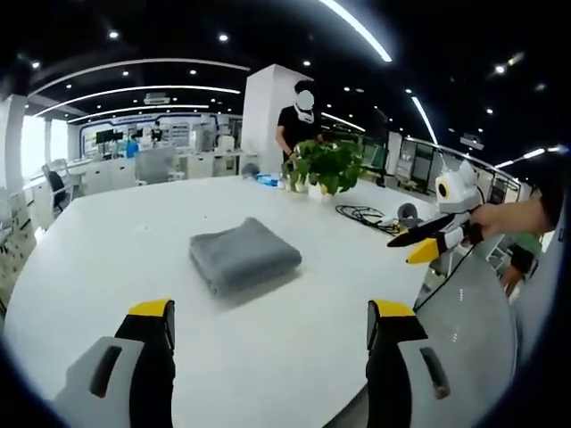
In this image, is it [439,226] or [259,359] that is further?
[439,226]

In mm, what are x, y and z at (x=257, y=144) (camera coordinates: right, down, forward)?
(-432, -1386, 3412)

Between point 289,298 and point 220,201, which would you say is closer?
point 289,298

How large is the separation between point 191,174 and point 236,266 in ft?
8.594

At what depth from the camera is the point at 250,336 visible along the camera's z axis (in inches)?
9.05

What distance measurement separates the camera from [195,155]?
2.472m

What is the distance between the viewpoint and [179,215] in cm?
57.8

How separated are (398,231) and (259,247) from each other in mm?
582

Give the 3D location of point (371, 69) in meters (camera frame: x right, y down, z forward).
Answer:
(1.821, -2.954, 2.553)

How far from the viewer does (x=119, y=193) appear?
0.716 m

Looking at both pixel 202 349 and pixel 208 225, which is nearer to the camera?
pixel 202 349

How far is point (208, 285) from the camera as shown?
0.313 metres

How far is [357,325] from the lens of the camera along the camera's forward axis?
260mm

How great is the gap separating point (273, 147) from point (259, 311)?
332.1 cm

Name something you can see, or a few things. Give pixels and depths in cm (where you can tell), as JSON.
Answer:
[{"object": "white table", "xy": [106, 241]}, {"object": "grey towel", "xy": [243, 255], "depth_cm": 33.9}, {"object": "potted green plant", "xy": [325, 165], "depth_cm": 77.6}]

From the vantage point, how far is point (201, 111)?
5.149 meters

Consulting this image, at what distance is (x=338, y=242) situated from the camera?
0.524 meters

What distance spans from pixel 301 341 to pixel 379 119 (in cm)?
234.8
